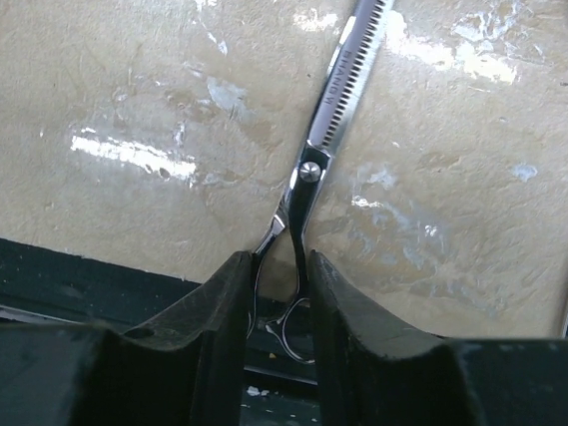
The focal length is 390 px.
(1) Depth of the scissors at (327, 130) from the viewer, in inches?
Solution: 5.4 in from the camera.
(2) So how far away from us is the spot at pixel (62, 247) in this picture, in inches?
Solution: I'd say 6.0 in.
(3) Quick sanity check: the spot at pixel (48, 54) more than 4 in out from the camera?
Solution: yes
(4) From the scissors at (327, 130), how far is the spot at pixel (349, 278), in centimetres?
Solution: Somewhere around 5.8 cm.
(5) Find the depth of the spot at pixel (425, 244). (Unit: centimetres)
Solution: 14.8 cm, roughly.
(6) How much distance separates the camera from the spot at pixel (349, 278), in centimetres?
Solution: About 15.3 cm from the camera.
